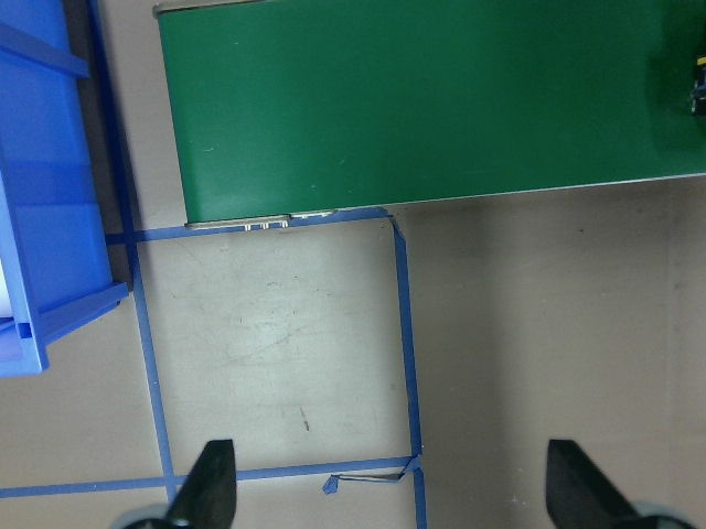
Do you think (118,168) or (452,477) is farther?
(452,477)

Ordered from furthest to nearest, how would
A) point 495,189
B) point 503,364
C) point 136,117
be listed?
point 503,364 > point 136,117 > point 495,189

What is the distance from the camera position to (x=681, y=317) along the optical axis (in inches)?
18.16

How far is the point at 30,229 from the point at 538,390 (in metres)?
0.433

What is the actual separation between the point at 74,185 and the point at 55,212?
38 mm

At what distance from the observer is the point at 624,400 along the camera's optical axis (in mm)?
474

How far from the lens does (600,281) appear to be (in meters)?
0.456

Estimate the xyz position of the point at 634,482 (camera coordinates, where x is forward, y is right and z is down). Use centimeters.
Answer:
(48.7, 26.6, 20.6)

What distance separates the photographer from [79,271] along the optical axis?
403mm

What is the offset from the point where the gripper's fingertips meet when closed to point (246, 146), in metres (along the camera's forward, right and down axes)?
(0.212, -0.092, -0.145)

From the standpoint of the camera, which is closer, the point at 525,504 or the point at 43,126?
the point at 43,126

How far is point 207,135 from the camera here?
0.371 meters

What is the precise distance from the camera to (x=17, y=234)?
32.3 cm

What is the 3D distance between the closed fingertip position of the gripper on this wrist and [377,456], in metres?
0.346

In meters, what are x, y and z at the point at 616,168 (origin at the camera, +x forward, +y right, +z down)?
(0.371, 0.189, -0.072)

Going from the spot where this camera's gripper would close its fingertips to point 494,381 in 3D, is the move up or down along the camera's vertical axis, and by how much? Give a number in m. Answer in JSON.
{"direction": "down", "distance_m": 0.049}

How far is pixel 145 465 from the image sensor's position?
19.19 inches

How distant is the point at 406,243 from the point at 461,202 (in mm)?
59

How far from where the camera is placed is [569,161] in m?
0.371

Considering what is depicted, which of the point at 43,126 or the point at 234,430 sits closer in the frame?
the point at 43,126

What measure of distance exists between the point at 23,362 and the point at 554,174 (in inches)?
15.05

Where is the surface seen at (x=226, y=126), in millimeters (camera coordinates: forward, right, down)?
(370, -93, -102)

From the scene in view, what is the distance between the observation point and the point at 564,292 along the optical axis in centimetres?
45.8

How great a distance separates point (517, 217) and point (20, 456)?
0.516 m

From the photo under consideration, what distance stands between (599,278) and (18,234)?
1.484ft

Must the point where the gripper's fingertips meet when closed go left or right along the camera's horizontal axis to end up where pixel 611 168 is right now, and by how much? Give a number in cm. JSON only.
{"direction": "right", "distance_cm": 17.3}

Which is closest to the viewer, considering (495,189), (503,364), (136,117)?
(495,189)
